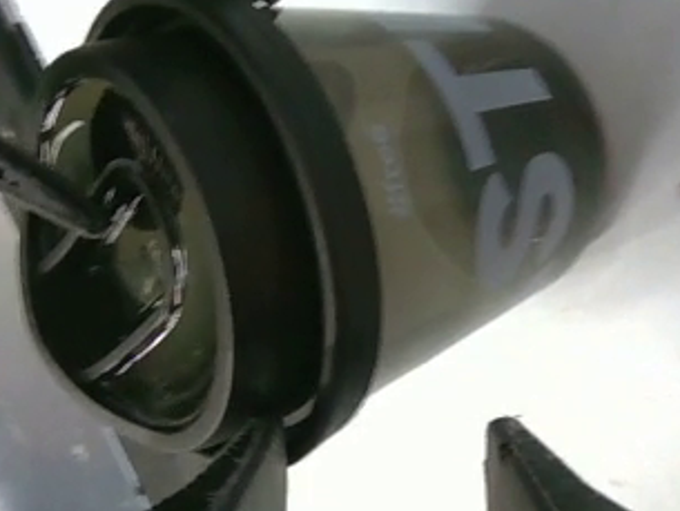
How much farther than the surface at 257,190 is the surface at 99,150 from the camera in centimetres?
2.5 centimeters.
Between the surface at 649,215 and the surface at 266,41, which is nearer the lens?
The surface at 266,41.
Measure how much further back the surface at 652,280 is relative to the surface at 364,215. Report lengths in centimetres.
6.3 centimeters.
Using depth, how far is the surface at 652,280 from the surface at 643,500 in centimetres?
5.9 centimeters.
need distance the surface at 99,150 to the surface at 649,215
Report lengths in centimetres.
11.5 centimeters.
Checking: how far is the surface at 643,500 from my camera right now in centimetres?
20.9 centimeters.
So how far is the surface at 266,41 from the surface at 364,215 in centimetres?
2.9 centimeters.
